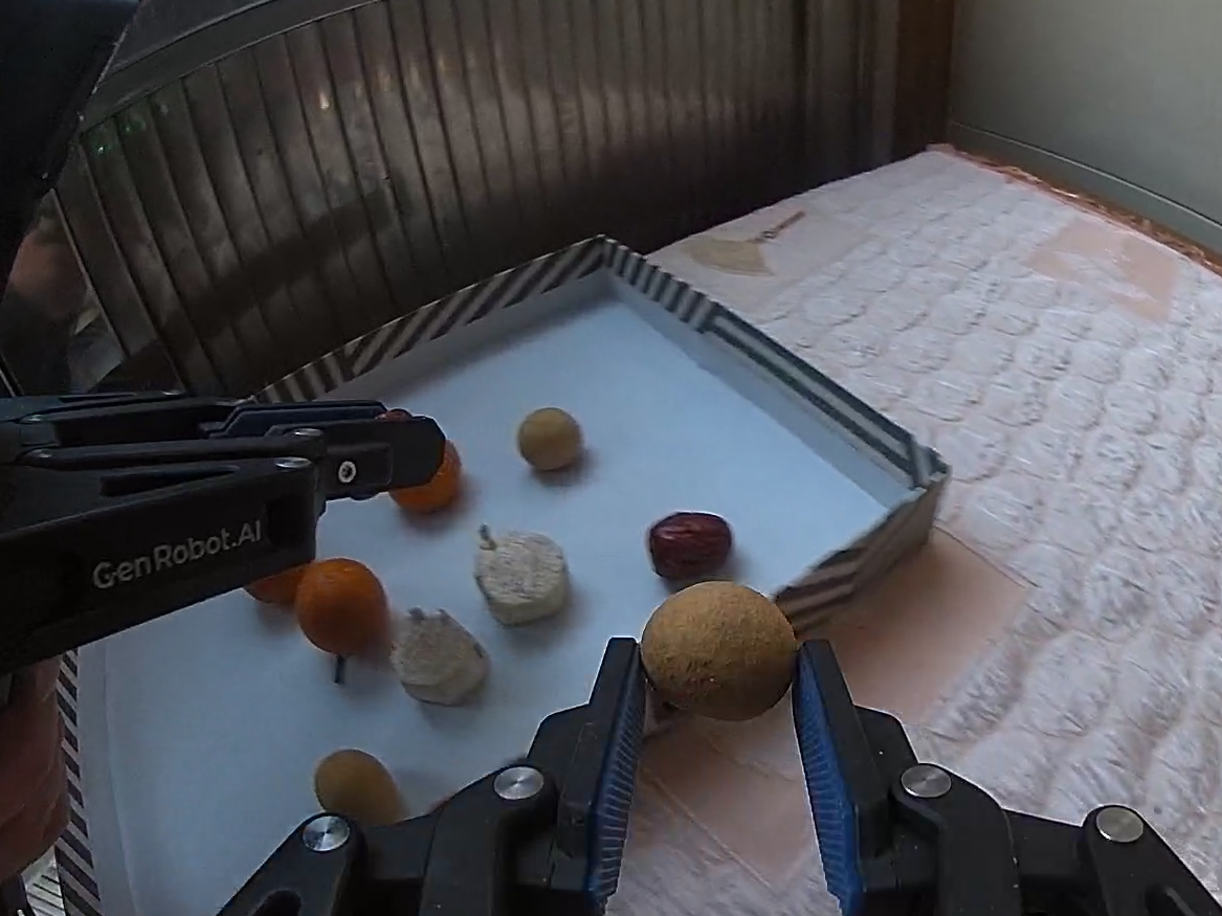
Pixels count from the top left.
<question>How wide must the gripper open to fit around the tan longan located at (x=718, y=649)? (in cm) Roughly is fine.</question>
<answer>3 centimetres</answer>
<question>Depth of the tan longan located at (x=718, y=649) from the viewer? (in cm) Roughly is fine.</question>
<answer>11 centimetres</answer>
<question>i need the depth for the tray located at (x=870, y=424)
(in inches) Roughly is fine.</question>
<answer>9 inches</answer>
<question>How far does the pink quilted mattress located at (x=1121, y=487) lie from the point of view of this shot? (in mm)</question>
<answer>238 millimetres</answer>
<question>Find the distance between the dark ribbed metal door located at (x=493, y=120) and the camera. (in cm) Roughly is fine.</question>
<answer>37 centimetres</answer>
